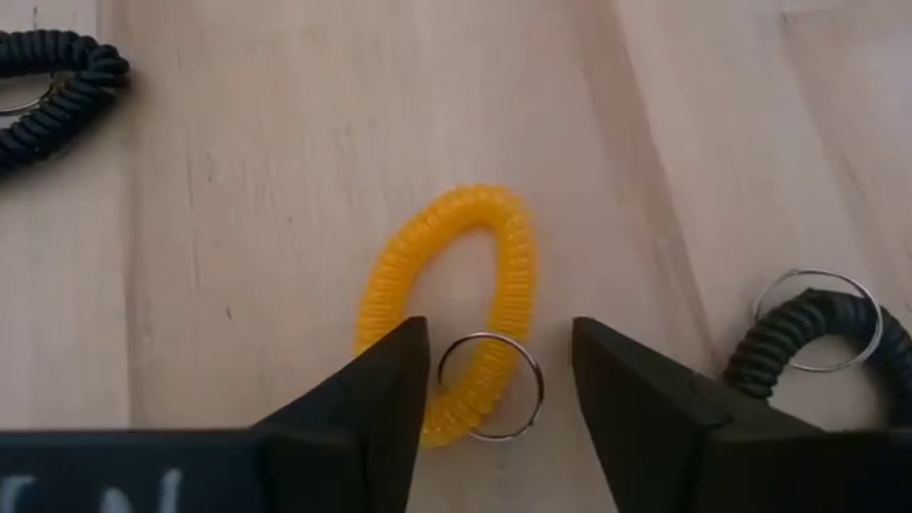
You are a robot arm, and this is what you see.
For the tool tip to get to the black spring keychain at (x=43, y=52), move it 4 in to the left, 3 in up and 1 in forward.
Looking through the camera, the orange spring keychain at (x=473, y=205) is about 4 in away.
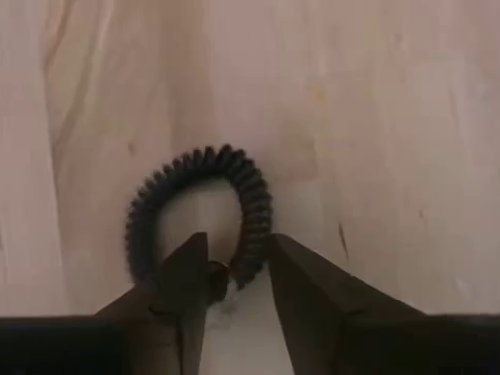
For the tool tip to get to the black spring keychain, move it 1 in to the left, 1 in up and 0 in forward.
